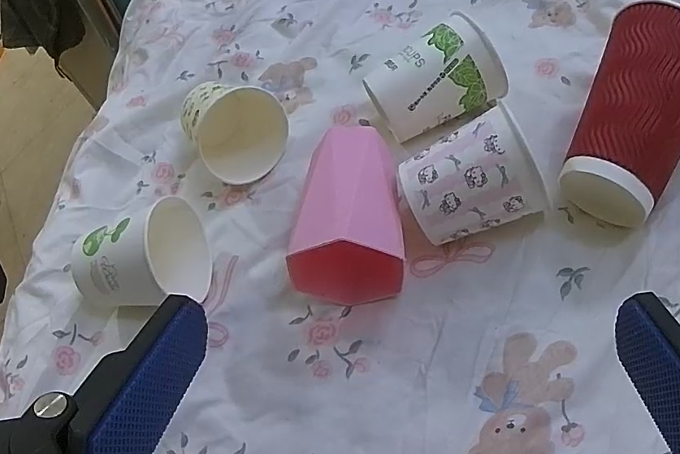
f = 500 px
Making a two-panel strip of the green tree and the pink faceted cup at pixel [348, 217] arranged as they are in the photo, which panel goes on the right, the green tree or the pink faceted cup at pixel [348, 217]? the pink faceted cup
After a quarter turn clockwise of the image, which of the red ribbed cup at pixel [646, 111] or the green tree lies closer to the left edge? the green tree
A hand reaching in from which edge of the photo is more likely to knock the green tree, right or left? left
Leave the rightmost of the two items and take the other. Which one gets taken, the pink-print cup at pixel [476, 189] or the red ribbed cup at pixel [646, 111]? the pink-print cup
